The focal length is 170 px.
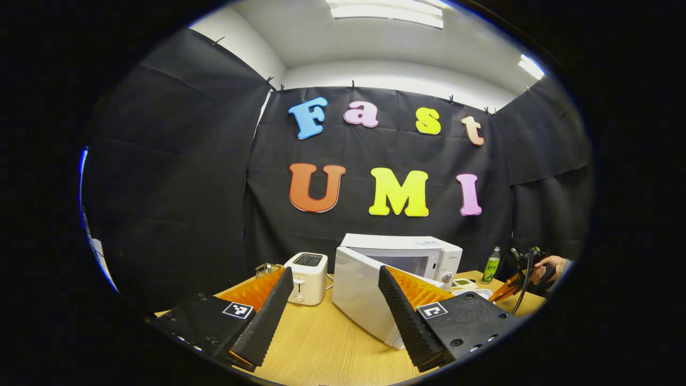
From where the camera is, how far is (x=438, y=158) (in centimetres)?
87.2

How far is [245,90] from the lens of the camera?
73.7 centimetres

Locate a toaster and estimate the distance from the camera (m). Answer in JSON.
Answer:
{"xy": [306, 276], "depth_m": 0.411}

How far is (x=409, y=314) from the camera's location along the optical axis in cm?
6.5

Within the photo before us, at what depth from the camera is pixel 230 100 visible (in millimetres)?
659

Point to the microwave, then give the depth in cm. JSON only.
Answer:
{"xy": [402, 254], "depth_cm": 43.7}

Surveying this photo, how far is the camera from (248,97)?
77.9 centimetres

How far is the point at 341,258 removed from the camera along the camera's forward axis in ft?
1.379

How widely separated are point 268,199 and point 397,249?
2.308 feet

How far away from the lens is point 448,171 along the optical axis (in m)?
0.838

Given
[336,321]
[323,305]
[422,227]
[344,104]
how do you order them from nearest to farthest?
[336,321] < [323,305] < [422,227] < [344,104]

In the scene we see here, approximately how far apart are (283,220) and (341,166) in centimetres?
45.0

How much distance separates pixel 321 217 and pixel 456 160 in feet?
2.867

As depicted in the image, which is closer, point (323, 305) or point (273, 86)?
point (323, 305)

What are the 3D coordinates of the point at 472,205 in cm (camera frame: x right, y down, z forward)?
(76.6, 6.0, 77.1)

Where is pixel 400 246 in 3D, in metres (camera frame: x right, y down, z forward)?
(0.183, 0.174, 0.482)

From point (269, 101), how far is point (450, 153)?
1.279 meters

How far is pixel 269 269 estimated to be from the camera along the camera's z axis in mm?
479

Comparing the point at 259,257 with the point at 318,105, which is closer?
the point at 259,257
